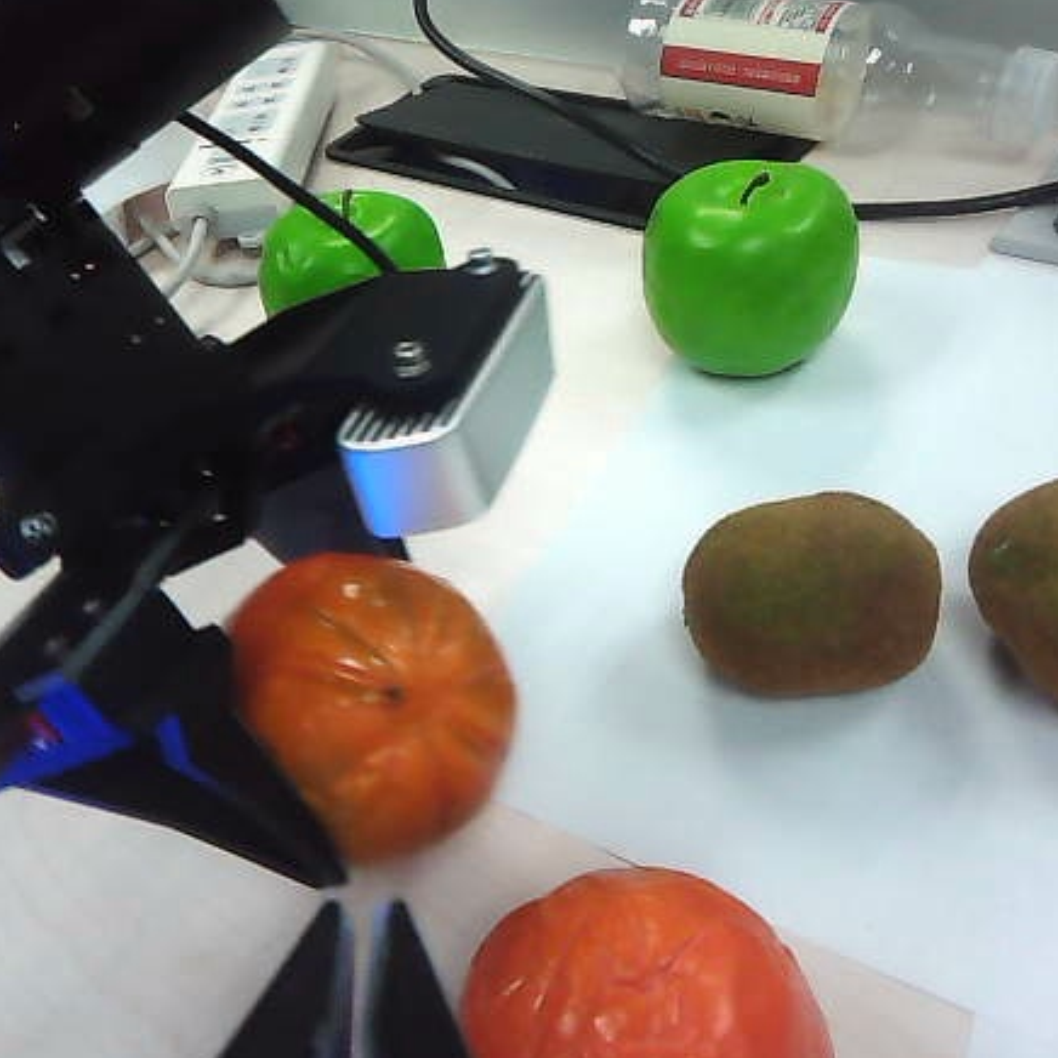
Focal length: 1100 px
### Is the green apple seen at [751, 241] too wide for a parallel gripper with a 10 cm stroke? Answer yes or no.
no

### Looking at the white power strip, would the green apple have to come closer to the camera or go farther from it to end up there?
farther

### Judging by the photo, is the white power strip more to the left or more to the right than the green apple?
left

